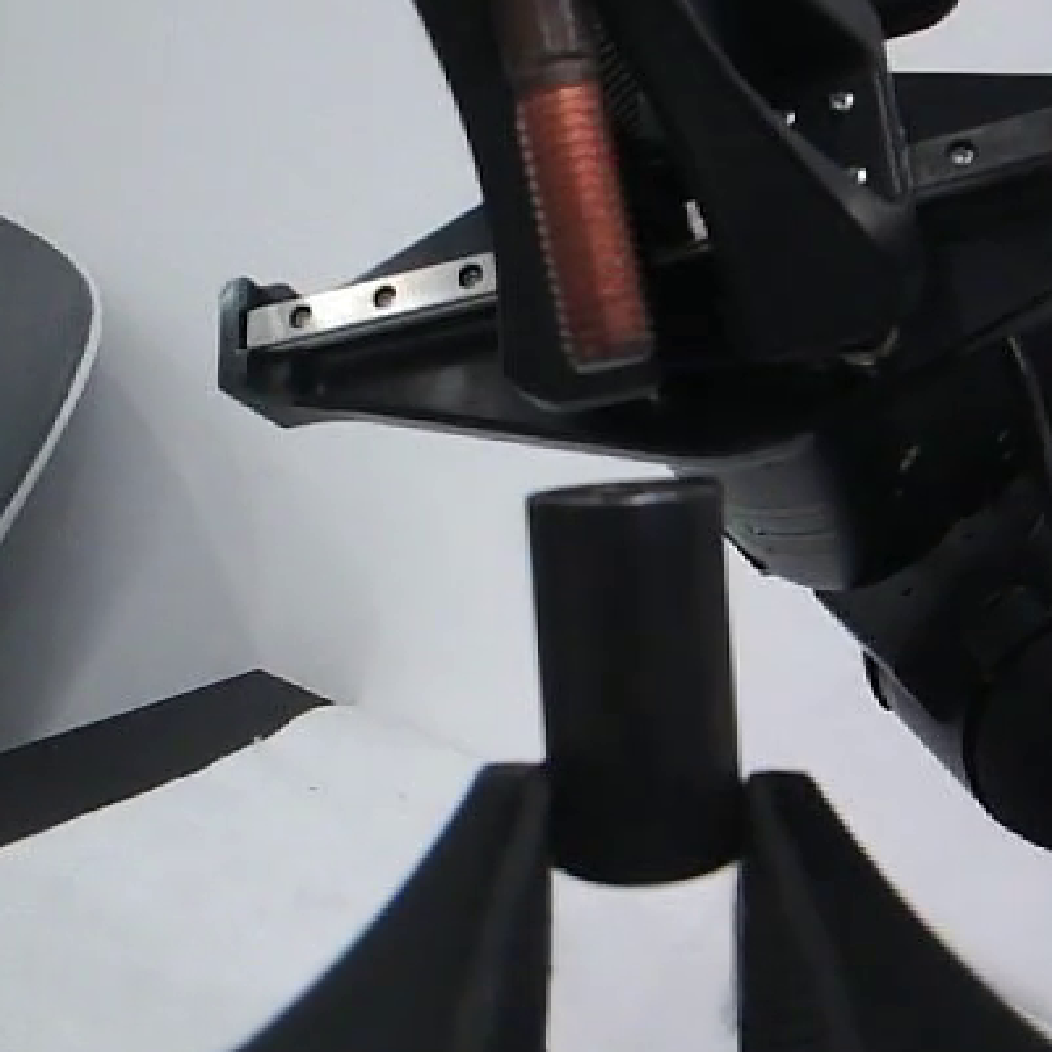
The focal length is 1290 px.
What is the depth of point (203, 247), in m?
0.800
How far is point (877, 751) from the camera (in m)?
0.717
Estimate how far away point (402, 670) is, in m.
0.824
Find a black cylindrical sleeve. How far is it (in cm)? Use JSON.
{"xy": [630, 678], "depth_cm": 11.0}
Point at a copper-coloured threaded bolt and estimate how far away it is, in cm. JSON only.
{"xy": [575, 208], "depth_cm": 13.9}
